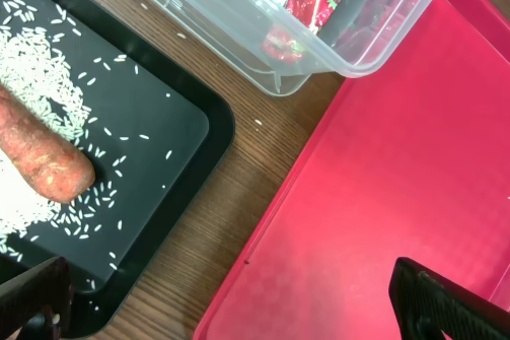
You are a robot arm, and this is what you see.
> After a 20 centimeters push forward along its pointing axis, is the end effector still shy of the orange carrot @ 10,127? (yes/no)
no
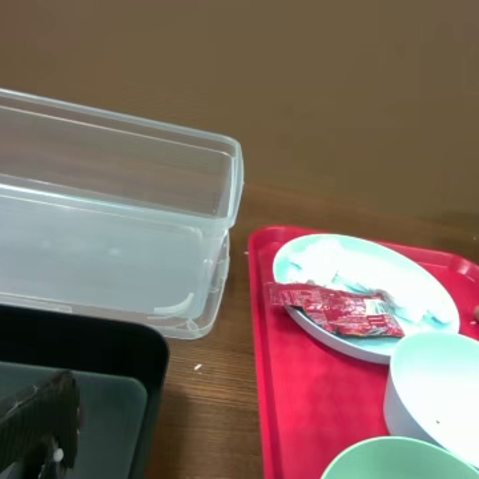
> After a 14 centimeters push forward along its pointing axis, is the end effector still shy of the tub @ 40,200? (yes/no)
yes
